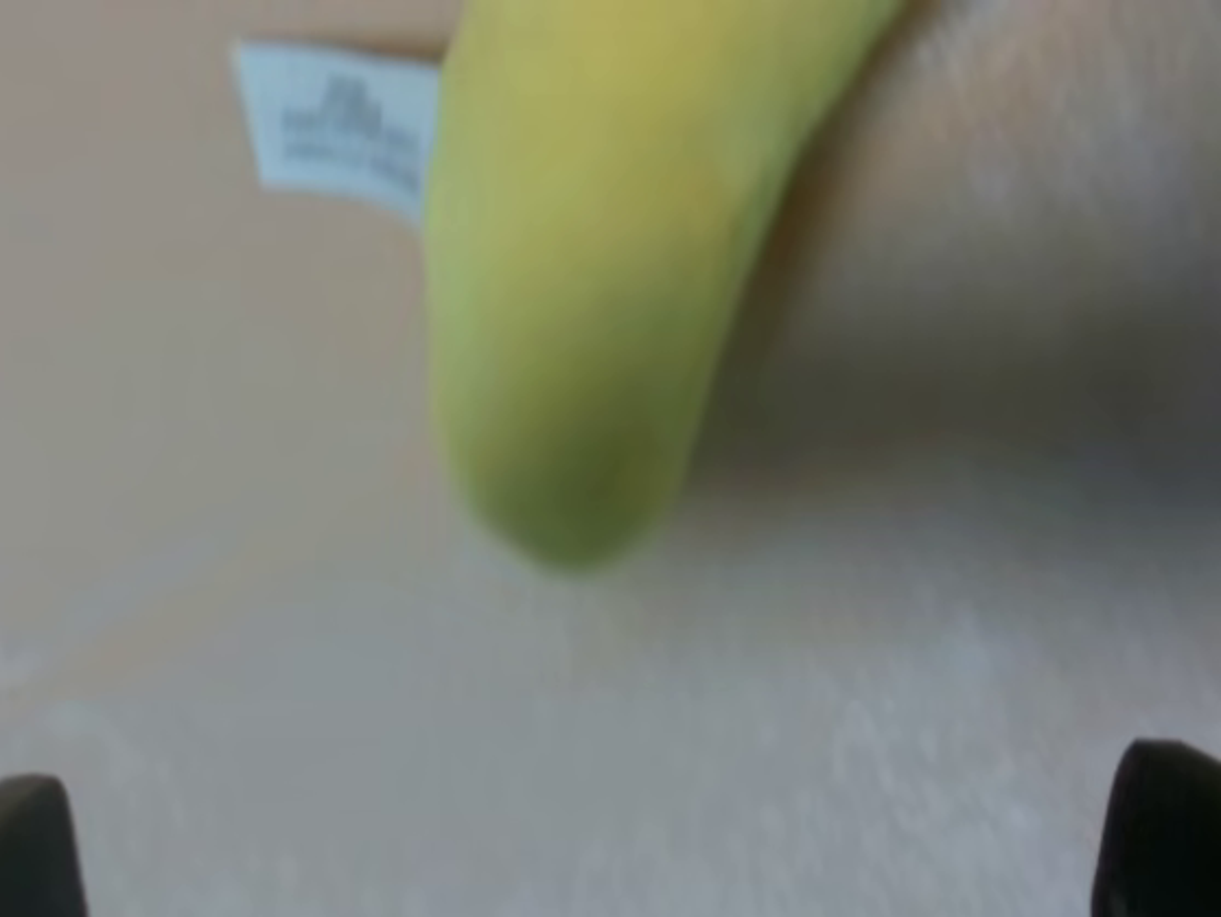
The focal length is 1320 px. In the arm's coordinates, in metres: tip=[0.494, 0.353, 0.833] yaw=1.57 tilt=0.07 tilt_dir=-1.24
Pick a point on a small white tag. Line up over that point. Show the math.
Small white tag: pixel (342, 121)
Where the gripper would land: (590, 481)
Error right in the picture ~ -0.036 m
Error up in the picture ~ 0.053 m
Picture right, in the arm's axes = (cos(yaw), sin(yaw)) = (cos(1.57), sin(1.57)) = (0.001, 1.000)
Picture up, in the arm's axes = (-sin(yaw), cos(yaw)) = (-1.000, 0.001)
Move = error right * picture right + error up * picture up = -0.036 * (0.001, 1.000) + 0.053 * (-1.000, 0.001) = (-0.053, -0.036) m
New position = tip + move = (0.494, 0.353) + (-0.053, -0.036) = (0.441, 0.317) m
Distance to move = sqrt((-0.053)**2 + (-0.036)**2) = 0.064 m
Lined up before moving (within 0.02 m)? 0.064 >= 0.02, so no
